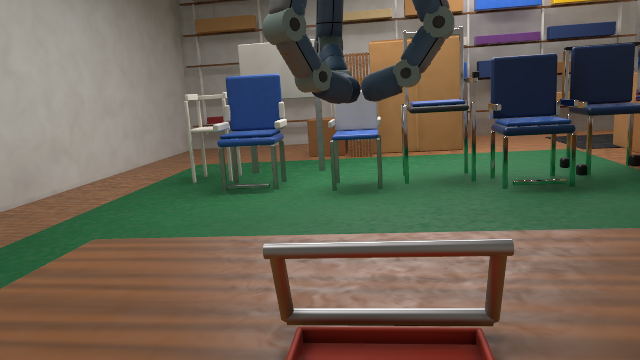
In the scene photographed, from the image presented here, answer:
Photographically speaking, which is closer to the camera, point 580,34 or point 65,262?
point 65,262

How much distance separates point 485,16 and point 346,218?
618.6 centimetres

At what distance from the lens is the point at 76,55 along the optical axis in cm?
590.3

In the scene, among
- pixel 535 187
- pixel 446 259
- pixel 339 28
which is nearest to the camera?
pixel 339 28

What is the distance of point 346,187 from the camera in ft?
15.49

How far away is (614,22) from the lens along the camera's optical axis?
25.018 feet

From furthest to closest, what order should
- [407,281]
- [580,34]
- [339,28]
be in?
1. [580,34]
2. [407,281]
3. [339,28]

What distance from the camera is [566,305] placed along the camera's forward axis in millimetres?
491

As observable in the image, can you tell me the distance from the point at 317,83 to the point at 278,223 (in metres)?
3.33

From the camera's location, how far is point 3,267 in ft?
9.71

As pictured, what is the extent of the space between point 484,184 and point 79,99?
486.1cm

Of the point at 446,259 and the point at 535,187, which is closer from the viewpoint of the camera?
the point at 446,259

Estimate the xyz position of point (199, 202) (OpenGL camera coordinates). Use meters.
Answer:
(-1.123, -0.210, -4.458)

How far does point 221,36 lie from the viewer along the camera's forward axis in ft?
29.13

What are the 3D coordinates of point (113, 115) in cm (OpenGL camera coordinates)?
(-287.7, 89.9, -666.3)

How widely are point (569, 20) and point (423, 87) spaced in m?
3.31

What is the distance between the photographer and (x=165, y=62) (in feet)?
27.32

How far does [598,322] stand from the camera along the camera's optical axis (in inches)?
17.87

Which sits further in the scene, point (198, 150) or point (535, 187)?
point (198, 150)

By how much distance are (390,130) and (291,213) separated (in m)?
3.55

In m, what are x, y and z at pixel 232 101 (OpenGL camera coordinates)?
(-0.944, 0.847, -5.163)

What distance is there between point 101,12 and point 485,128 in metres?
6.44

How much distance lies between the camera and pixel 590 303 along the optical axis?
49.2cm
